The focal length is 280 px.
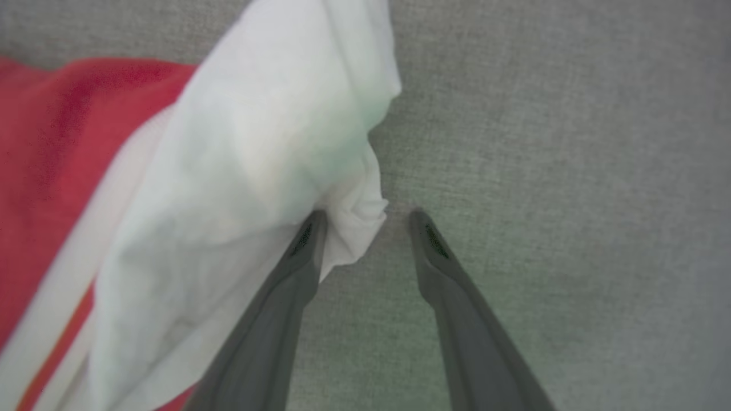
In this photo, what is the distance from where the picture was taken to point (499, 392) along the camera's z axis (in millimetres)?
54
